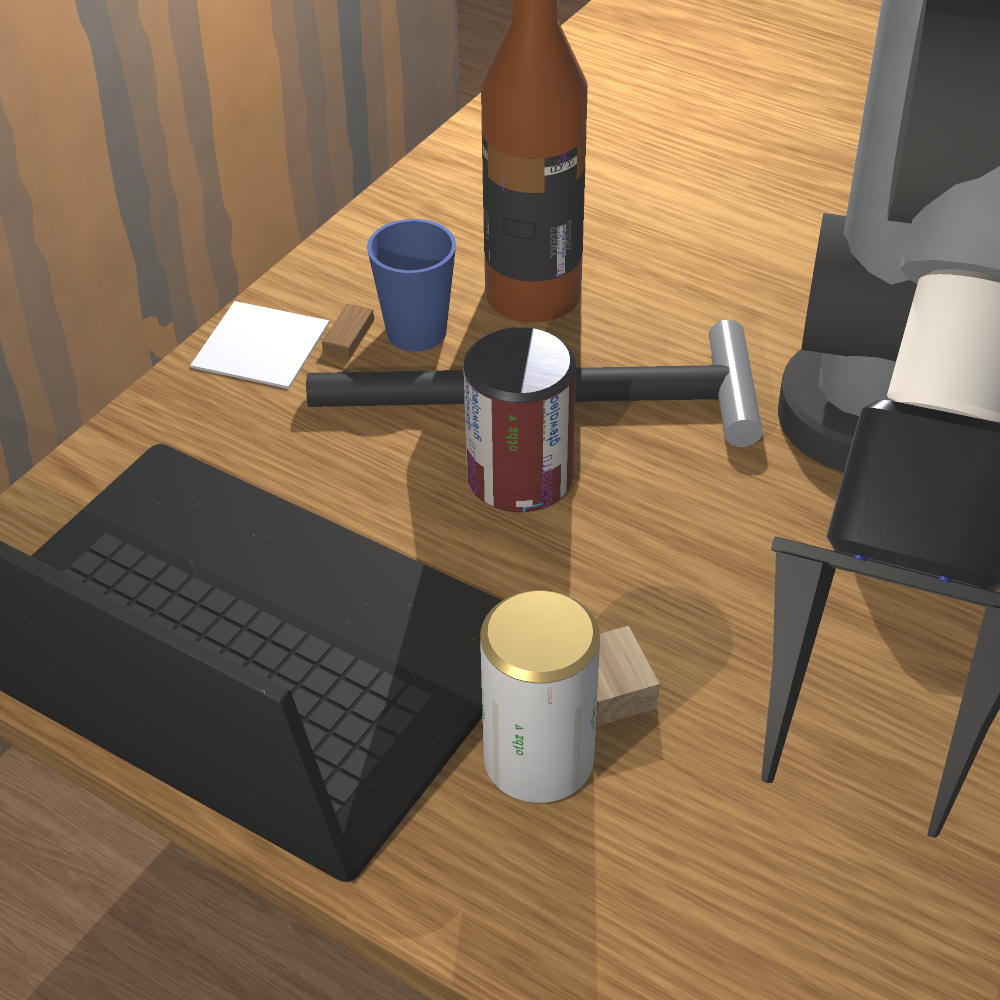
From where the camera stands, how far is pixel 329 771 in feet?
3.253

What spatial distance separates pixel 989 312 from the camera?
633 mm

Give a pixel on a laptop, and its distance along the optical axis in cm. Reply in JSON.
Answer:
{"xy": [273, 614], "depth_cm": 107.9}

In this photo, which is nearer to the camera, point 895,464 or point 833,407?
point 895,464

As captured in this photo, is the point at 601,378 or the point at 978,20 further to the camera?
the point at 601,378

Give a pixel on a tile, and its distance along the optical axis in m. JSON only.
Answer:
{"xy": [260, 344], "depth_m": 1.281}

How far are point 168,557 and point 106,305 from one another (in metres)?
0.636

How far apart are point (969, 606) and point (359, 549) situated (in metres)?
0.401

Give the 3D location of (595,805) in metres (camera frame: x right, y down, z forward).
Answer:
(0.056, 0.180, 0.988)

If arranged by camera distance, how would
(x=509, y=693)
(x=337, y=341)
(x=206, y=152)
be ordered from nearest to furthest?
(x=509, y=693), (x=337, y=341), (x=206, y=152)

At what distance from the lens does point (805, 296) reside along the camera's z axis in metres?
1.319

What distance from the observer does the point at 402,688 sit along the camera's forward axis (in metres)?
1.036

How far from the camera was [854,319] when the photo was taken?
1101mm

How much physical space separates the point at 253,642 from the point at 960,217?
1.881 ft

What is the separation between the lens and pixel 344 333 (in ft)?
4.176

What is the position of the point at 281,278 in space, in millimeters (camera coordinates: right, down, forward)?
(-174, -177, 1341)

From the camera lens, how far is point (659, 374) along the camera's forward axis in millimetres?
1218

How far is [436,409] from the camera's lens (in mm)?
1231

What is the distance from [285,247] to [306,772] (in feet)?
3.810
